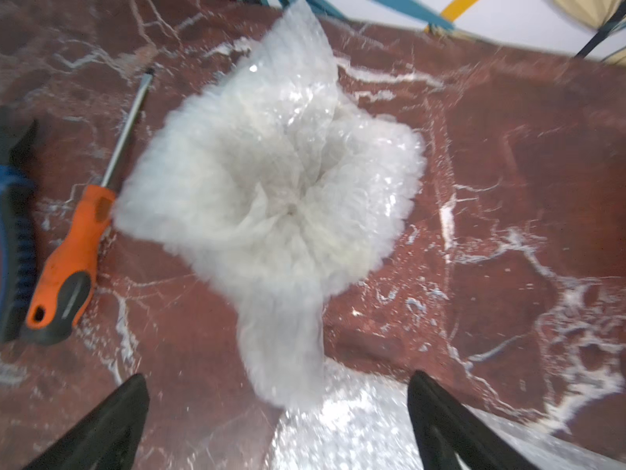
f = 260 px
Query: What's the range from the camera to the bubble wrap near (357, 431), in meters? Number only.
Result: 0.194
Query: How much do the fingers need to go left or right to get in line with the bubble wrap near (357, 431), in meters?
Result: 0.060 to the right
Query: In the hand cam, gripper up or down to aim squarely at the bubble wrap near (357, 431)?
Result: down
